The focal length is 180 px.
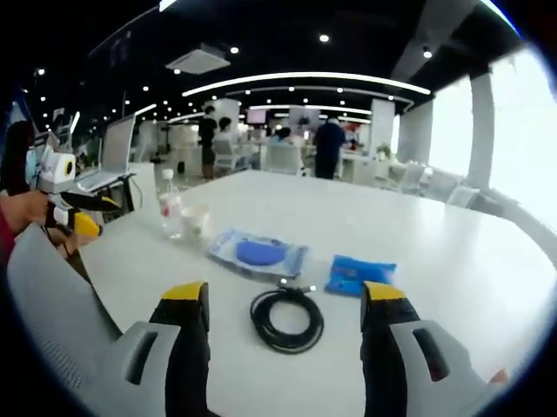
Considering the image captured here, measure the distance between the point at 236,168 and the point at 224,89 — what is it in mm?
3402

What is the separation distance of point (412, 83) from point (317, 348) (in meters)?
4.908

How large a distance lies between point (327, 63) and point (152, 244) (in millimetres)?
4248

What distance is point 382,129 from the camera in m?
4.716

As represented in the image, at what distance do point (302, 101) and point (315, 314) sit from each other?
6.169 m

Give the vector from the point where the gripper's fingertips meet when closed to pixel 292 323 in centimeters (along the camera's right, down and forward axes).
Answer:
(0.4, 12.0, 10.5)

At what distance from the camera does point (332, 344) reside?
0.641 ft

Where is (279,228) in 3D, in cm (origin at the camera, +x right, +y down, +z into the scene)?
(-0.8, 6.5, 52.1)

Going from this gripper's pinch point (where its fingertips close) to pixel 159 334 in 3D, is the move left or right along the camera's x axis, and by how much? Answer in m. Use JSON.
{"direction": "left", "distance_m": 0.061}

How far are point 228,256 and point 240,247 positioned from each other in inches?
1.57

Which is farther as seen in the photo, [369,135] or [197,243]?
[369,135]

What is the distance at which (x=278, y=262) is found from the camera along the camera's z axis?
1.175 ft

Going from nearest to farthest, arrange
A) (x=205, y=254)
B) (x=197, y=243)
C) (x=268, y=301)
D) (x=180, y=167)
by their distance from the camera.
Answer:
1. (x=268, y=301)
2. (x=205, y=254)
3. (x=197, y=243)
4. (x=180, y=167)

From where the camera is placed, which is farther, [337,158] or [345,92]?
[345,92]

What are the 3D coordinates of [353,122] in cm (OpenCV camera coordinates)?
(228.9, -268.0, 522.1)

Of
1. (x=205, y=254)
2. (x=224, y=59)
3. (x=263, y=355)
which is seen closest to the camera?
(x=263, y=355)

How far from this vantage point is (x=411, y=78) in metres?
2.648

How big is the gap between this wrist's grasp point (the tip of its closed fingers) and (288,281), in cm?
20.3

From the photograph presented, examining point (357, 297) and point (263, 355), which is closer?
point (263, 355)

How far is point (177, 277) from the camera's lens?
0.296 metres

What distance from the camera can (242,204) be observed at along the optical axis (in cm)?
67.7

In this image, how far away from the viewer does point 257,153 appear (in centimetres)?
383.4

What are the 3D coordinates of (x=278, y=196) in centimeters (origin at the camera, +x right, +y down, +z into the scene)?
(-1.9, -3.6, 78.6)

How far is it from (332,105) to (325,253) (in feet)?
19.641

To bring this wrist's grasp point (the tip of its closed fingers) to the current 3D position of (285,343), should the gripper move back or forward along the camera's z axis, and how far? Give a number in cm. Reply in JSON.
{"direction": "forward", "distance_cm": 6.5}

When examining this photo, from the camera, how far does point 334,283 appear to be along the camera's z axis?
0.991ft

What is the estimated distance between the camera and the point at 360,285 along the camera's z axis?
297 millimetres
